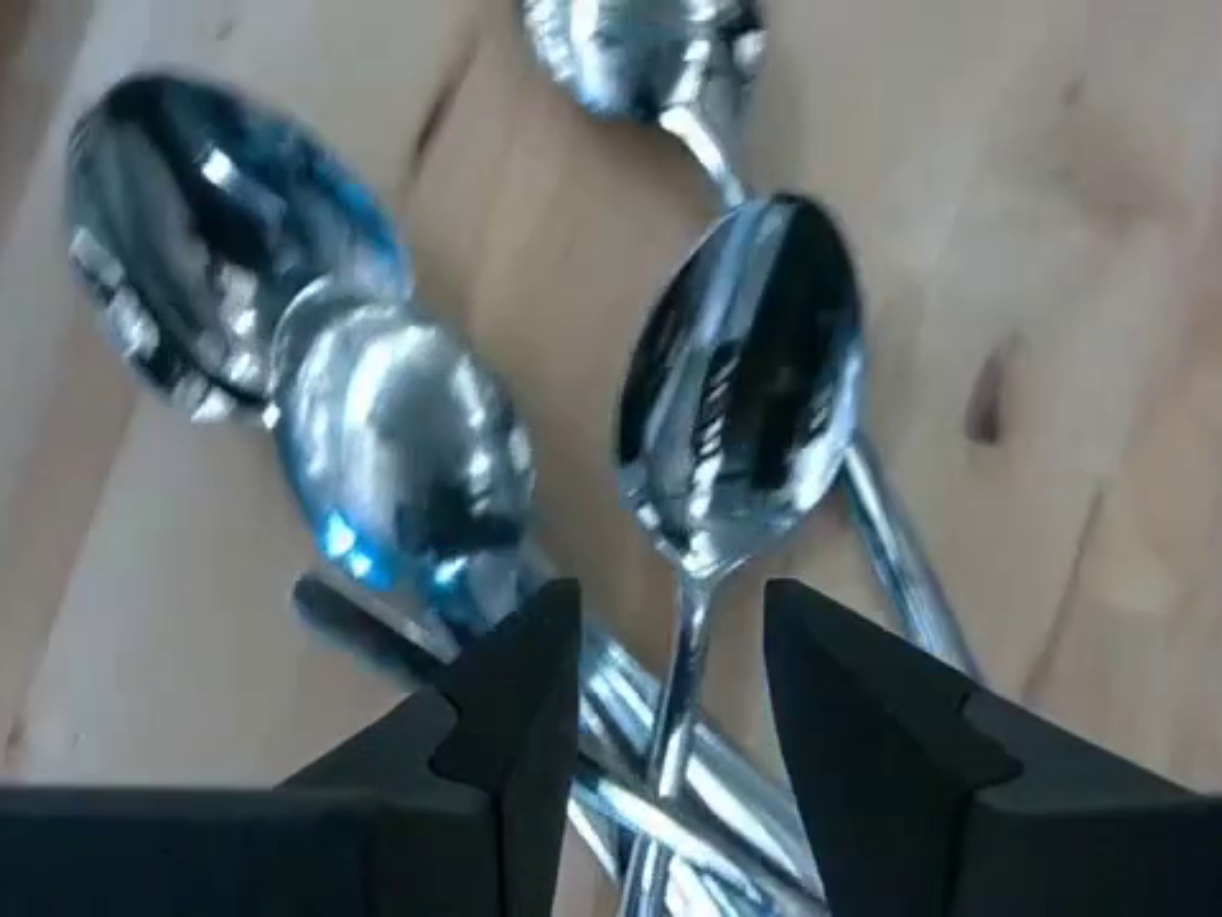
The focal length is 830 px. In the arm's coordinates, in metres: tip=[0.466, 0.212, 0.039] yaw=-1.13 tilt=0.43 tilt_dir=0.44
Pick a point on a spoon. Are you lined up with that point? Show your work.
Spoon: at (737, 416)
Where the gripper would land: (660, 590)
Gap right in the picture: about 0.010 m
Gap up in the picture: about 0.028 m
Picture right, in the arm's axes = (cos(yaw), sin(yaw)) = (cos(-1.13), sin(-1.13)) = (0.427, -0.904)
Picture up, in the arm's axes = (-sin(yaw), cos(yaw)) = (0.904, 0.427)
Move = gap right * picture right + gap up * picture up = 0.010 * (0.427, -0.904) + 0.028 * (0.904, 0.427) = (0.030, 0.003) m
Goal = tip + move = (0.466, 0.212) + (0.030, 0.003) = (0.496, 0.215) m
Distance to move = sqrt(0.030^2 + 0.003^2) = 0.030 m
Lined up (within 0.02 m)? 0.030 >= 0.02, so no
